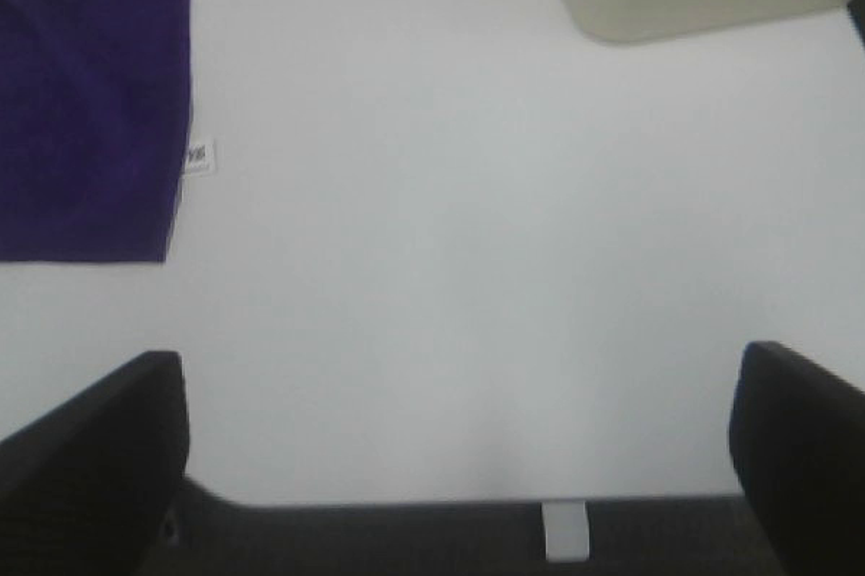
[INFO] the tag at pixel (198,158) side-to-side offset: Left by 0.145 meters
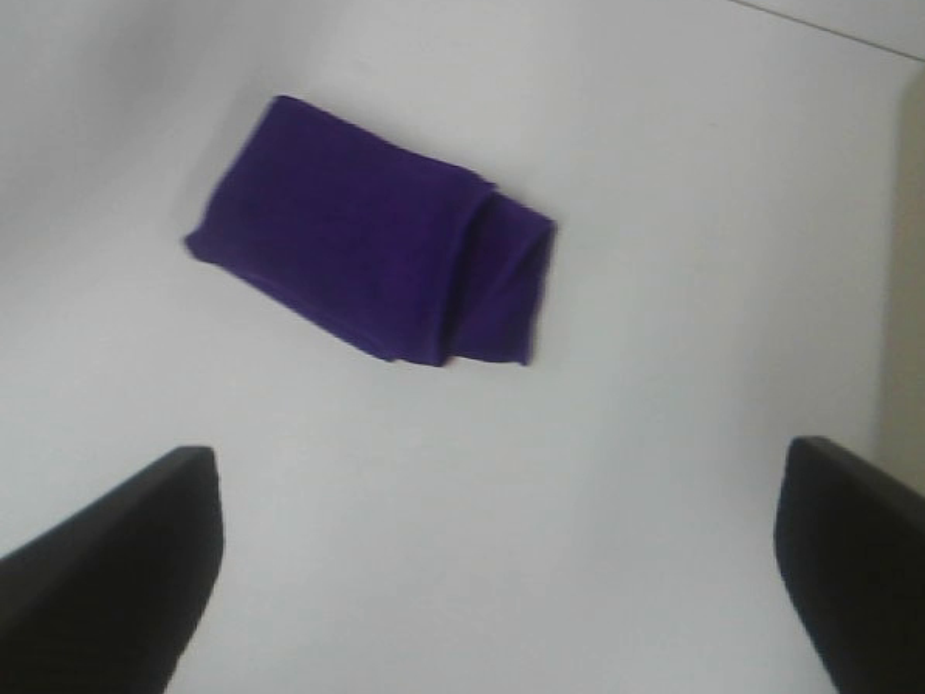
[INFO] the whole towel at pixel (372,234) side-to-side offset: Left by 0.066 meters
